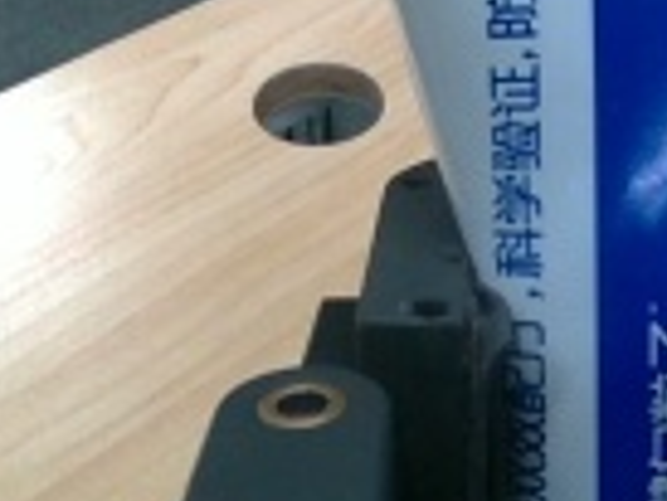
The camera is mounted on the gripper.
Q: How far off is point column 460, row 65 from whoever took this picture? Answer in a sentence.
A: From where the picture was taken, point column 460, row 65 is about 83 mm away.
Q: how much farther is point column 129, row 449 compared to point column 596, row 250
Answer in a sentence.
A: The depth of point column 129, row 449 exceeds that of point column 596, row 250 by 227 mm.
Q: Determine the distance from point column 484, row 342 to point column 460, row 65. Answer in a sentence.
A: The direct distance between point column 484, row 342 and point column 460, row 65 works out to 22 mm.
